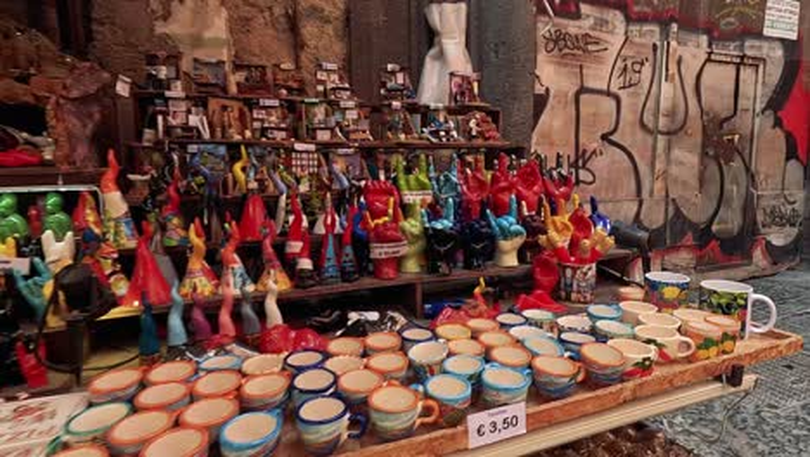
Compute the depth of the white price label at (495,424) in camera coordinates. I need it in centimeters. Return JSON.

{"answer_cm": 66.7}

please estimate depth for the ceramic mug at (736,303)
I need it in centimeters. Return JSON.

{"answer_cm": 85.2}

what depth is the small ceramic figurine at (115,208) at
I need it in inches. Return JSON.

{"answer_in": 38.6}

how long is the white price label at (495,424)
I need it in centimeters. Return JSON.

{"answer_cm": 7.2}

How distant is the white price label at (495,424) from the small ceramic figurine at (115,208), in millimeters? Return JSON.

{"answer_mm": 740}

